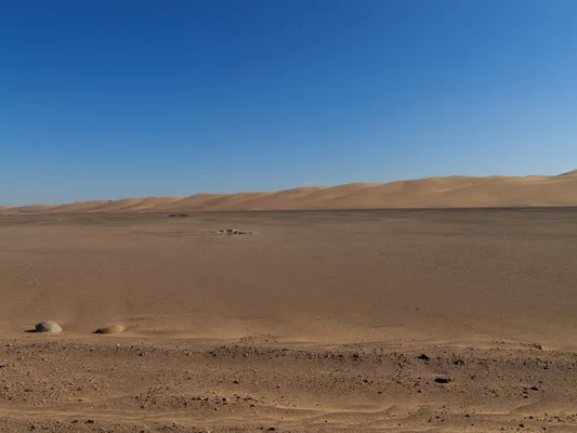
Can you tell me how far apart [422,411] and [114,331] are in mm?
5070

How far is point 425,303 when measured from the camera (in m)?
9.34

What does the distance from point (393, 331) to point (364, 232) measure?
53.4 ft

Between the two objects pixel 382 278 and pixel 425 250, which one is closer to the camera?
pixel 382 278

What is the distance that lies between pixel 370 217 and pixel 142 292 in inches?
1104

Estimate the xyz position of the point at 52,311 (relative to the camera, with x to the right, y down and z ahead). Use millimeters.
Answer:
(-4355, 1750, 9301)

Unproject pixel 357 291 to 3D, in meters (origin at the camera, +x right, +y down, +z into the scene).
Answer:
(1.46, 1.59, 10.51)

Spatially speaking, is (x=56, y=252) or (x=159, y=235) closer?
(x=56, y=252)

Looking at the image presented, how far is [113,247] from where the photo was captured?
64.5 feet

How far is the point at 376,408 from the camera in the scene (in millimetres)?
4424

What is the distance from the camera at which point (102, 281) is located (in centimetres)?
1215

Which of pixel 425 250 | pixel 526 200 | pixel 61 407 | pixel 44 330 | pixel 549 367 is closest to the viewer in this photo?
pixel 61 407

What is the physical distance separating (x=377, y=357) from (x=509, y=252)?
1061 cm

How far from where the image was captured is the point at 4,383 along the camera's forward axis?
4990mm

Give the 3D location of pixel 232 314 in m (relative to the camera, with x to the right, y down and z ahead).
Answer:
(-1.00, 1.74, 8.88)

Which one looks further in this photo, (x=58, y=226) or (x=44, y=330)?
(x=58, y=226)

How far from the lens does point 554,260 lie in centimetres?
1313

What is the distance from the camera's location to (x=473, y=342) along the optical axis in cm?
671

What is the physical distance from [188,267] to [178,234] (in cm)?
1182

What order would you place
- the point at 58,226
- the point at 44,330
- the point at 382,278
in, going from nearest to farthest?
the point at 44,330, the point at 382,278, the point at 58,226

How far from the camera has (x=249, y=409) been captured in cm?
435

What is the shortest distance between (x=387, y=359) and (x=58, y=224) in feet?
126

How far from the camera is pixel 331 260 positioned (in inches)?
580
